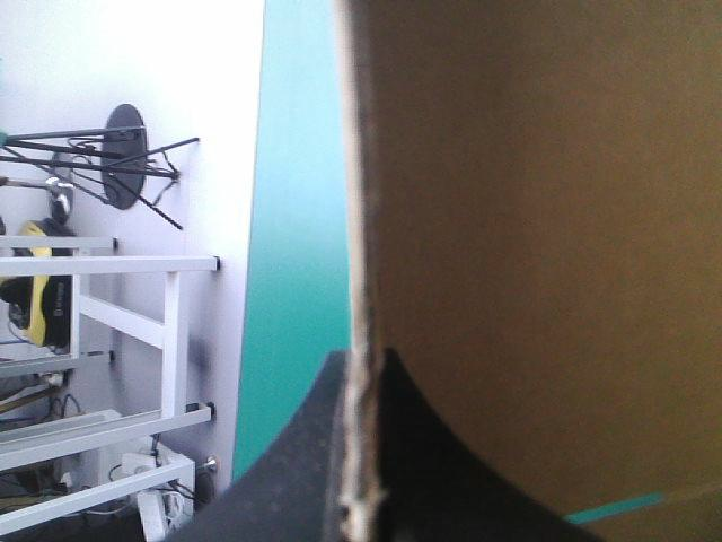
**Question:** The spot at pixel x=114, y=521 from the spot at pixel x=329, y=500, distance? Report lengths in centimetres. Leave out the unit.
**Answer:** 288.0

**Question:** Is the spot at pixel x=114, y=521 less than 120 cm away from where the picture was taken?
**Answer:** no

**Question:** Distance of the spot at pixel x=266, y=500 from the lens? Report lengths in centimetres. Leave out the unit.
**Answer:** 6.7

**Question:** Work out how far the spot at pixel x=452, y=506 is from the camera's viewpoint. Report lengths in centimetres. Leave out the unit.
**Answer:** 6.4

